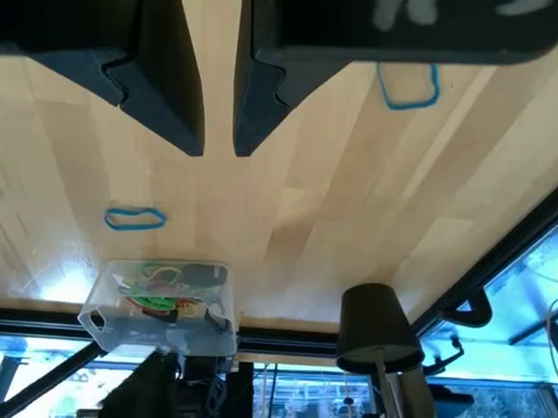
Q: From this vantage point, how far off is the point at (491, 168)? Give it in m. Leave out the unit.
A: 0.392
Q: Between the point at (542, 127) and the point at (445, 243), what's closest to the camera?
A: point at (542, 127)
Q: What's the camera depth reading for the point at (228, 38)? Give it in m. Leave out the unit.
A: 0.285
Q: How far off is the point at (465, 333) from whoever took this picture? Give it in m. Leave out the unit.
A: 2.905
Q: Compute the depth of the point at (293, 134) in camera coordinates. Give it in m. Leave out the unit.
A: 0.355
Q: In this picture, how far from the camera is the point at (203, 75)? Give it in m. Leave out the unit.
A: 0.308
